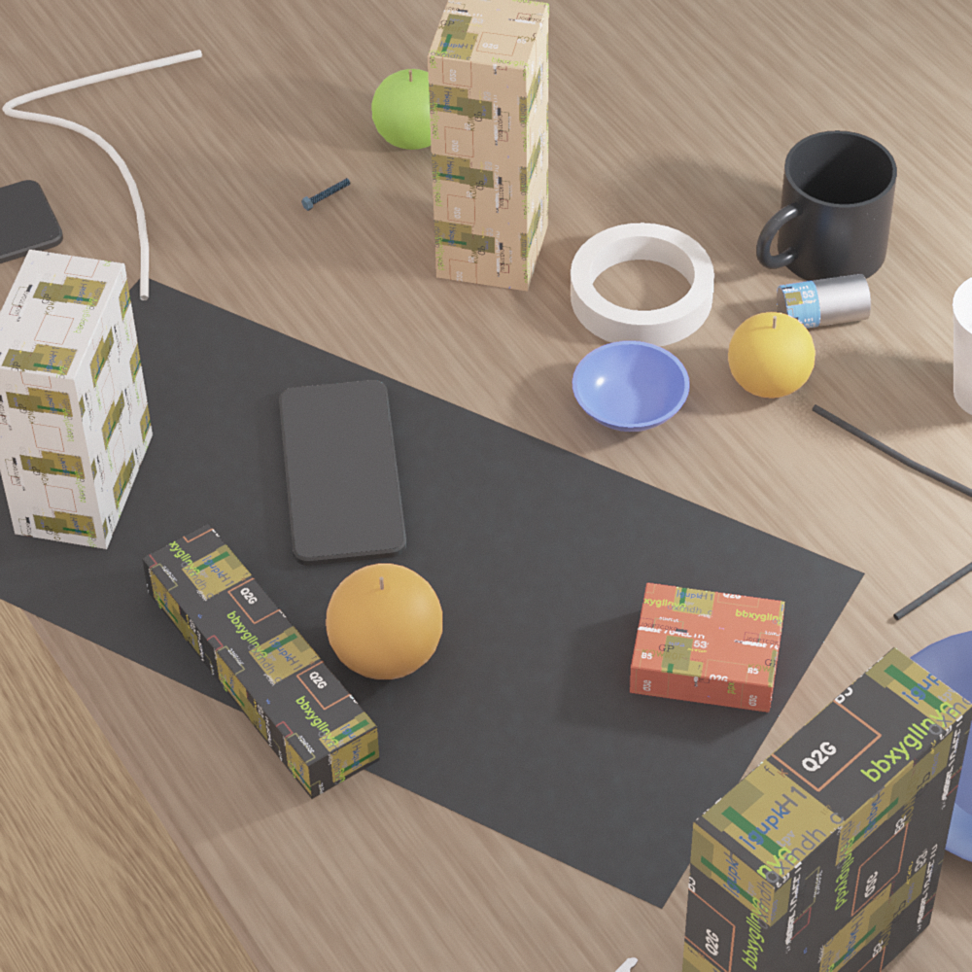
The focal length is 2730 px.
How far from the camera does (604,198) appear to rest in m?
2.06

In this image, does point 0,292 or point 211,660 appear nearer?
point 211,660

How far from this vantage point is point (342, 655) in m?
1.74

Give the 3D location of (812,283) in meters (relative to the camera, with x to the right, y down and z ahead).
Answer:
(0.232, -0.144, 1.949)

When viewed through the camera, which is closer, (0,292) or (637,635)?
(637,635)

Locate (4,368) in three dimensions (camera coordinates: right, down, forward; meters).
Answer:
(-0.303, -0.074, 1.720)

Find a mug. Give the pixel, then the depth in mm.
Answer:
[829, 227], 1948 mm

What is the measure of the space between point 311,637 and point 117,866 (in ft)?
3.48

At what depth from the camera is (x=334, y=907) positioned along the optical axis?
65.28 inches

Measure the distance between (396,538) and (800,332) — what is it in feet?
1.04

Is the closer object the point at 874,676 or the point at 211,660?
the point at 874,676

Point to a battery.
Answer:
(825, 300)

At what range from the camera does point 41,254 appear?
178.5 cm

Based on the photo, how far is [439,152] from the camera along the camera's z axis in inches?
75.07

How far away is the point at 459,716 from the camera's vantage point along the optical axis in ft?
5.73

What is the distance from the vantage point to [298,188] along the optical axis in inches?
81.41

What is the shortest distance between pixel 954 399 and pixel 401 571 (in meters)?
0.43

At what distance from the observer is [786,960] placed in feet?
4.86

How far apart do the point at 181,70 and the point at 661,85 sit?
0.38m
